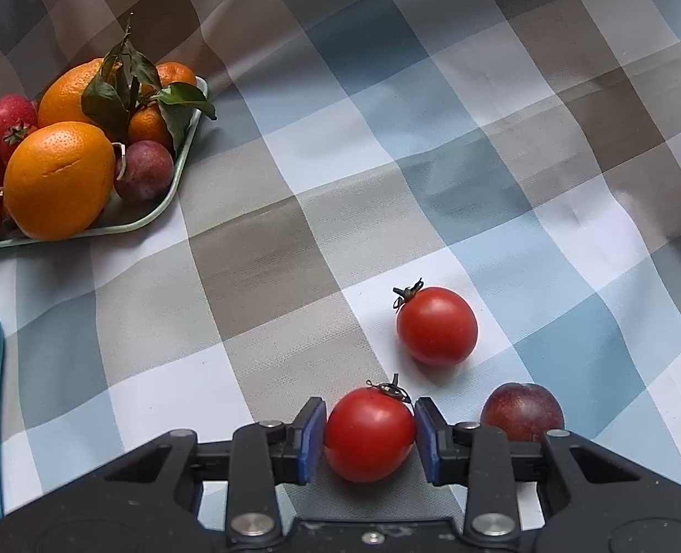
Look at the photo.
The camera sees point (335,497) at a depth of 16 cm.
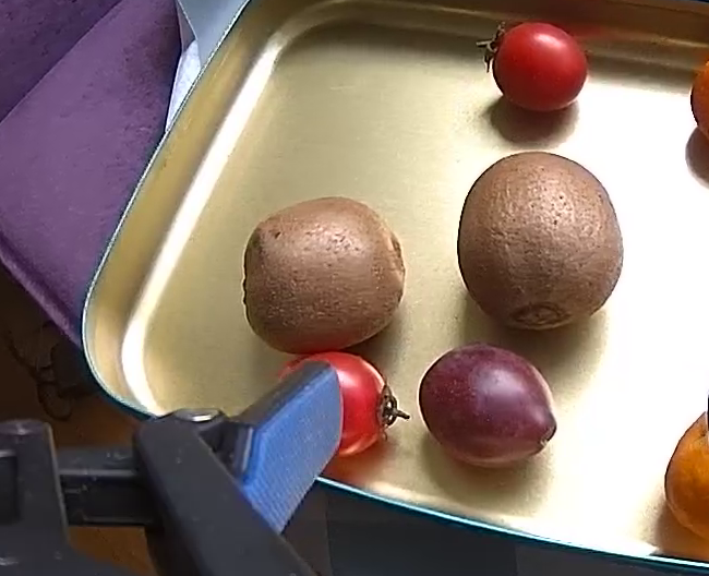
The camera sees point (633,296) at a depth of 27 cm.
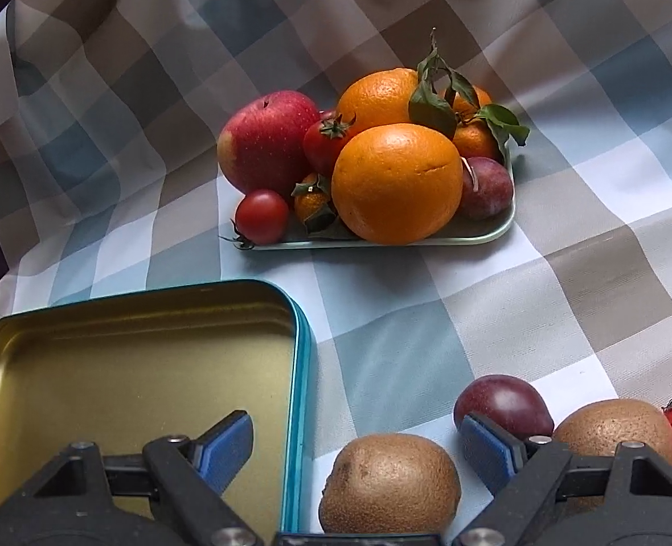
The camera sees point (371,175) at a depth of 20 cm.
